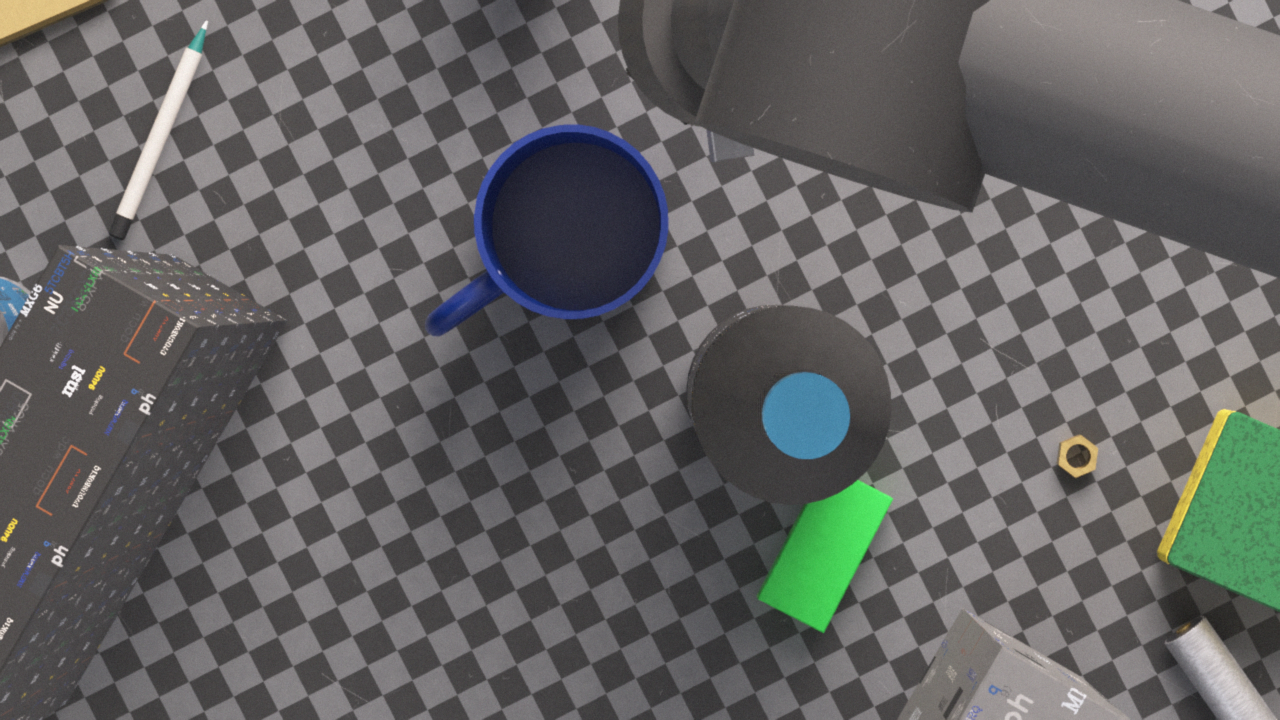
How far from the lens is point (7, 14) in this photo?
4.865ft

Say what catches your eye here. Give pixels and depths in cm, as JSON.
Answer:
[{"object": "block", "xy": [823, 554], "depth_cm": 148.2}, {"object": "nut", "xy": [1088, 464], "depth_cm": 149.0}]

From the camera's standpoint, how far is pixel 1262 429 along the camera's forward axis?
1463 mm

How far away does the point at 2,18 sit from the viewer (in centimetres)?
148.3

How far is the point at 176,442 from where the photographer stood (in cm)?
133.7

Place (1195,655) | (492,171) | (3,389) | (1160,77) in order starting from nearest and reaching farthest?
(1160,77) → (3,389) → (492,171) → (1195,655)

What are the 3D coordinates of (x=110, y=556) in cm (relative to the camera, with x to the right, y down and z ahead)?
(-20.6, 7.6, 133.6)

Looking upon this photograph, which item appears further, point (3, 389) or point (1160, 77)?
point (3, 389)

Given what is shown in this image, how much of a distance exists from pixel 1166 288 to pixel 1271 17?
0.126 metres

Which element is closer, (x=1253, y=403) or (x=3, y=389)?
(x=3, y=389)

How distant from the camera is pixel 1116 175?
1073 millimetres

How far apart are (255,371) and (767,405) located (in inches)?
14.08

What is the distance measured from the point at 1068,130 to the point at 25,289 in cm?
58.2

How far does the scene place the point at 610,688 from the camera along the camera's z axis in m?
1.500

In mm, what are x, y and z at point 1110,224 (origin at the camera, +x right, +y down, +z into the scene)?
(205, -59, 1497)

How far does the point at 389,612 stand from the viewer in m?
1.500

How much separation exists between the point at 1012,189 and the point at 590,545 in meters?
0.241

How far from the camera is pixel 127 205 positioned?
1.489 metres
